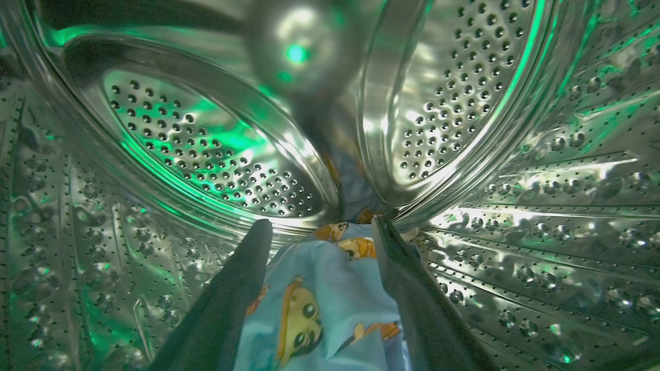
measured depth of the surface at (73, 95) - 209 millimetres
